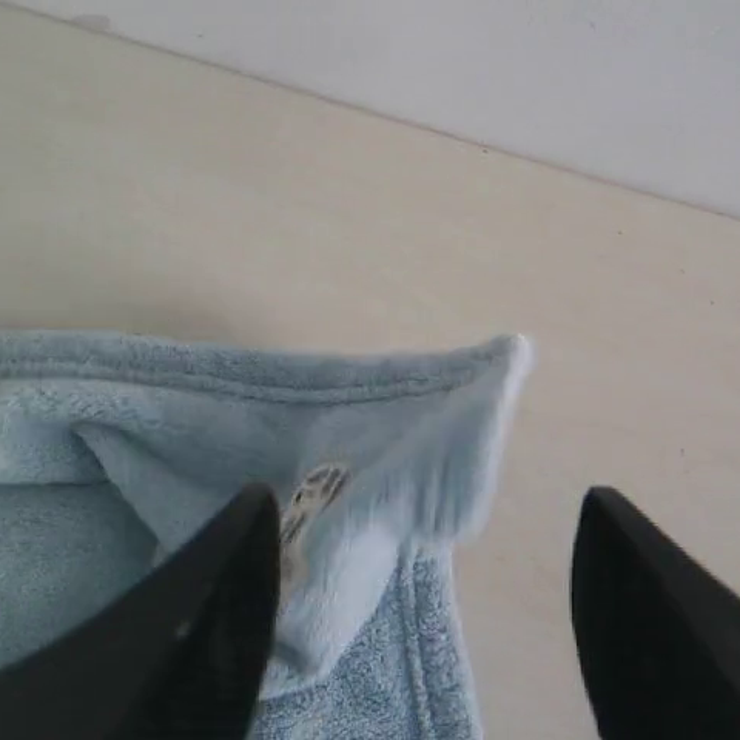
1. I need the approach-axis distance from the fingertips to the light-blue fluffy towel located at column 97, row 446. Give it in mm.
About 152 mm
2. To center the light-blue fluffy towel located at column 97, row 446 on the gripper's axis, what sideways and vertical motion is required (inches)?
Left 4.9 in and down 2.5 in
